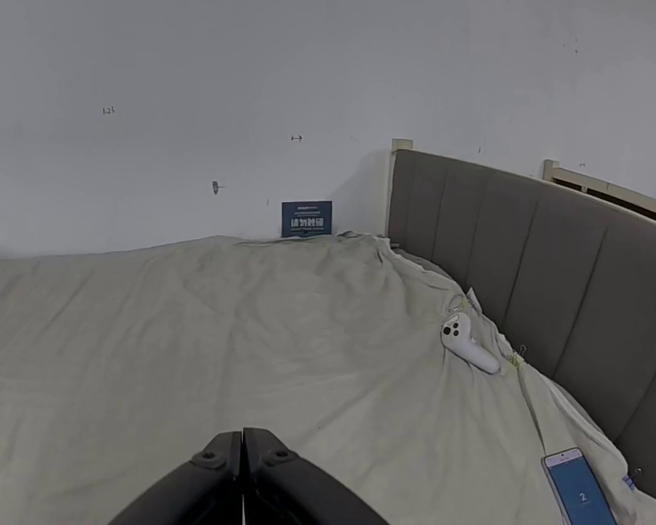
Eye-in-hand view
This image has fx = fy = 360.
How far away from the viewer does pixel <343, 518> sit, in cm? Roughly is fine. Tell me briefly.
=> Looking through the camera, pixel <343, 518> is about 6cm away.
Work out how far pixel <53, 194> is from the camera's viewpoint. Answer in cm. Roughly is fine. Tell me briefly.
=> Seen from the camera, pixel <53, 194> lies at a depth of 96cm.
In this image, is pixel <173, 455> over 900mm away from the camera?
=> no
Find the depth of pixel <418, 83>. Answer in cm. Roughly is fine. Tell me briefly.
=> Pixel <418, 83> is at a depth of 119cm.
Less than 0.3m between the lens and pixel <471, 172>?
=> no
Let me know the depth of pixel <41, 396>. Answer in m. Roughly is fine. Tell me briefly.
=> Pixel <41, 396> is at a depth of 0.40m.
